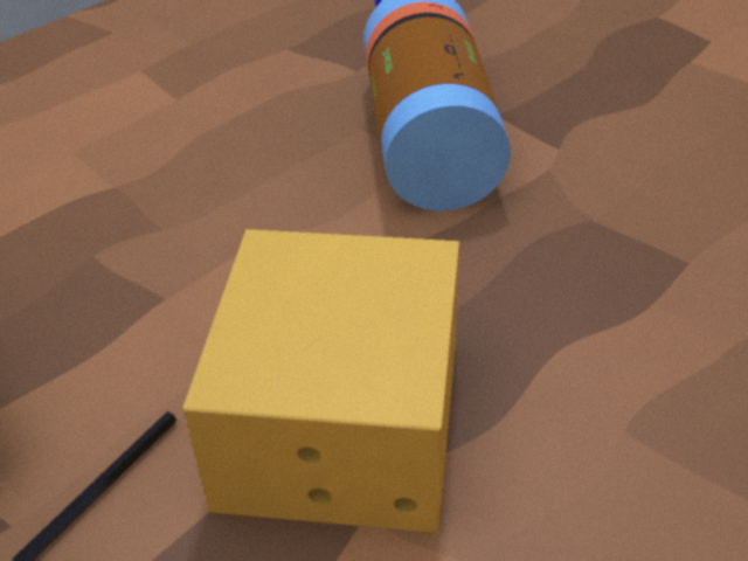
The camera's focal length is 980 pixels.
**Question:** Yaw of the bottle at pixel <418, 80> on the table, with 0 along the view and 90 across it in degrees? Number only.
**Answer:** 4

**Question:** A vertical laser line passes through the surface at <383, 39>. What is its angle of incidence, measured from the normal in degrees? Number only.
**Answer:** 47

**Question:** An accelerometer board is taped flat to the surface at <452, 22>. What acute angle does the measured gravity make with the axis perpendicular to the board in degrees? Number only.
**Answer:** 30

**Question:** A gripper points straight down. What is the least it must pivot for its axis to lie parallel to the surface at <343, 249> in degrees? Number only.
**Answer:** 90

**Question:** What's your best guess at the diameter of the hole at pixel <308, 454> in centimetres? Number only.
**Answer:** 0.6

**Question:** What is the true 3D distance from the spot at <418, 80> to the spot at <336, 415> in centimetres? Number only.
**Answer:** 16.3

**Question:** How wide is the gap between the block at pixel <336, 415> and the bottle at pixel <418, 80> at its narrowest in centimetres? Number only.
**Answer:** 6.8

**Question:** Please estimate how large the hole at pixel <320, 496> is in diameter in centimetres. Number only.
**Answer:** 0.7

